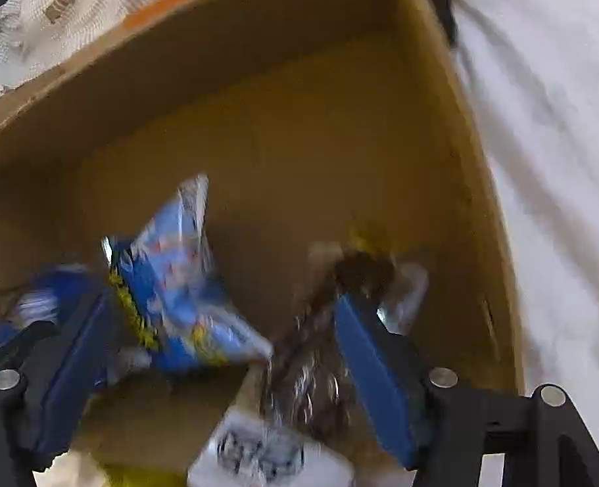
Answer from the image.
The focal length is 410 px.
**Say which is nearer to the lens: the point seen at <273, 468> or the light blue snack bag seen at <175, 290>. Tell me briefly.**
The point seen at <273, 468>.

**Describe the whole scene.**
A brown box holding several wrapped packets is seen from above, with dark gripper fingers with blue pads reaching in from the bottom corners. One packet is blue and another is dark brown and shiny. White fabric lies around the box.

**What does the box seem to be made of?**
Brown cardboard

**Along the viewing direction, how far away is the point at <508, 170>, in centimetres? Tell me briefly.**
About 21.3 cm.

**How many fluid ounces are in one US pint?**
16 fluid ounces

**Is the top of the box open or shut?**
The top of the box is open.

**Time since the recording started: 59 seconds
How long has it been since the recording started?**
It has been 59 seconds since the recording started.

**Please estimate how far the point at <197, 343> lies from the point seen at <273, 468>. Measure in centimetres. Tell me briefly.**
Around 8.3 cm.

